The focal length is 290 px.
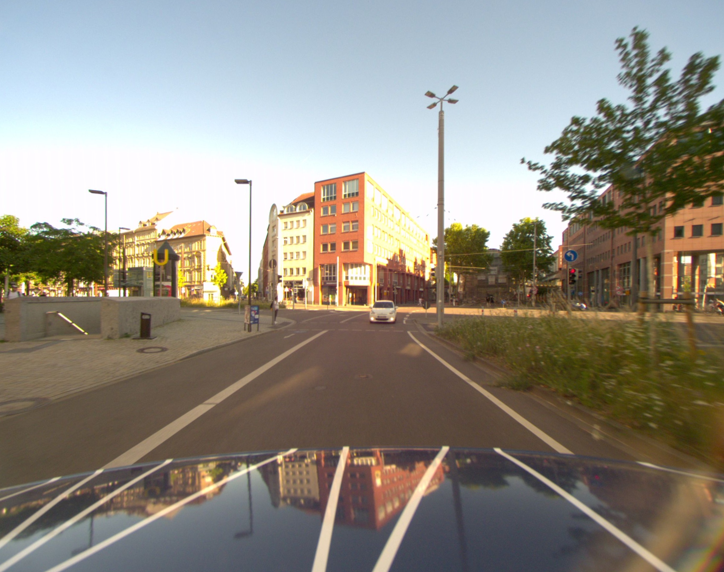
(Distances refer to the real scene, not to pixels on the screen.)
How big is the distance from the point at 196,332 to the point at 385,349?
9.10 metres

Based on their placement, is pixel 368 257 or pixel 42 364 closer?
pixel 42 364

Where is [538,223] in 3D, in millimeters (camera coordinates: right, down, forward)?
(34091, -12040, 59935)

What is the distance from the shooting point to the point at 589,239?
6266cm

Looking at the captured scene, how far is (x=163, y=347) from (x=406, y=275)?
65222 millimetres

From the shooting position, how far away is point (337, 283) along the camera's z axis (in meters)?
51.7

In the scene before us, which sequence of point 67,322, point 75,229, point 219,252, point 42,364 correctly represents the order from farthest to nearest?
point 219,252 > point 75,229 > point 67,322 > point 42,364

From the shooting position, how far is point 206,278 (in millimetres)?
64946

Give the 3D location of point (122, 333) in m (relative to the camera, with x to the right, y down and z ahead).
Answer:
(-8.30, 1.63, 9.70)

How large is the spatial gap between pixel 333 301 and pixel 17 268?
126ft

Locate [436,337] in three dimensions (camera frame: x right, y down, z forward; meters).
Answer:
(2.76, 1.96, 11.20)

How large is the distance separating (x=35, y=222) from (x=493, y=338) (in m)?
28.0

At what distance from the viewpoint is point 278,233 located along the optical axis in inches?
2252

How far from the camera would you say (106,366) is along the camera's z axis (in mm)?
6857

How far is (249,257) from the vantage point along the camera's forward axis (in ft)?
44.6

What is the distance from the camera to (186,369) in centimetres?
718

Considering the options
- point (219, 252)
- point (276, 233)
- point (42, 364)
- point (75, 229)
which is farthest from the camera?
point (219, 252)

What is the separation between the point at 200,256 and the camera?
217 ft

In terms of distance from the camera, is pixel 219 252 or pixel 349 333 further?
pixel 219 252

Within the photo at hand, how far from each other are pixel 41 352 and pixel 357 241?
45.2 m

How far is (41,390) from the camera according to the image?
515 cm

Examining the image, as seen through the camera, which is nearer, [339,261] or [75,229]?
[75,229]

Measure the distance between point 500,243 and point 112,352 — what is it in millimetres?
67810
